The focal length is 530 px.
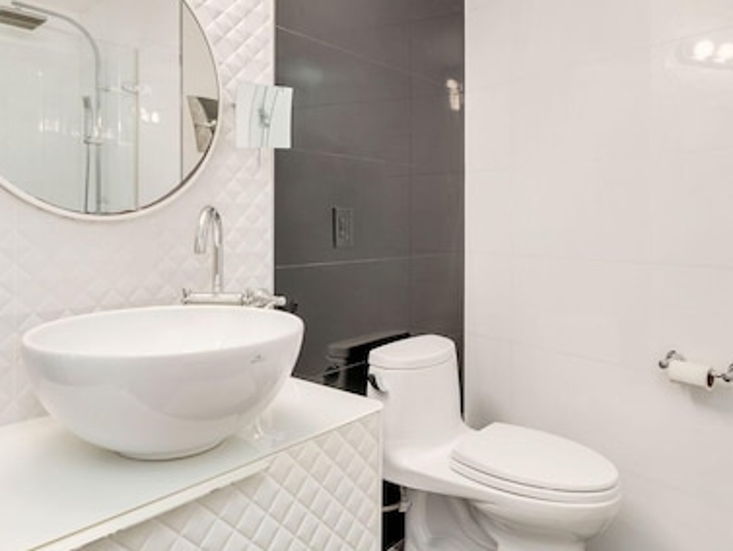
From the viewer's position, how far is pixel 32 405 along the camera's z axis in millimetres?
1066

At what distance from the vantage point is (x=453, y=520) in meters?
1.79

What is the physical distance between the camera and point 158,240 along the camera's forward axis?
4.03 ft

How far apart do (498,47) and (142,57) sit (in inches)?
52.2

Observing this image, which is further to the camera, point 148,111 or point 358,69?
point 358,69

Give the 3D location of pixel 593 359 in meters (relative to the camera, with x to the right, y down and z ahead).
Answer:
(0.73, 0.26, 1.75)

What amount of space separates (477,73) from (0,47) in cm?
159

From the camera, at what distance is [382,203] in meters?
1.76

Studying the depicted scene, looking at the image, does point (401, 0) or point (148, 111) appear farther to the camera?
point (401, 0)

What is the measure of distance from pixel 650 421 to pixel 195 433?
4.51 feet

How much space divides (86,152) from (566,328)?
1.51 m

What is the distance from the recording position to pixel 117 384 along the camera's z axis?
2.43 feet

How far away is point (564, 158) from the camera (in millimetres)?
1763

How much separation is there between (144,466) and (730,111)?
1605mm

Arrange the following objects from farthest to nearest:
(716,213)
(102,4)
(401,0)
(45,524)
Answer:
1. (401,0)
2. (716,213)
3. (102,4)
4. (45,524)

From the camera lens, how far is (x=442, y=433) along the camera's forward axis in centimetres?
172

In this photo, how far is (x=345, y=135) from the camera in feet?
5.29

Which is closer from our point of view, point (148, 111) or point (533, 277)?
point (148, 111)

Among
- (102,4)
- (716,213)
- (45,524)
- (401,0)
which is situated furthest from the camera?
(401,0)

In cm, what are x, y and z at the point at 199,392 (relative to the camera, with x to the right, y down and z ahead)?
(-24, 16, 78)

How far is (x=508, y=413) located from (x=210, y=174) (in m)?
1.38

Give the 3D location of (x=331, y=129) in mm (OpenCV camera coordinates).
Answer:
(-105, -444, 1566)

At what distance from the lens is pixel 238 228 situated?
54.3 inches
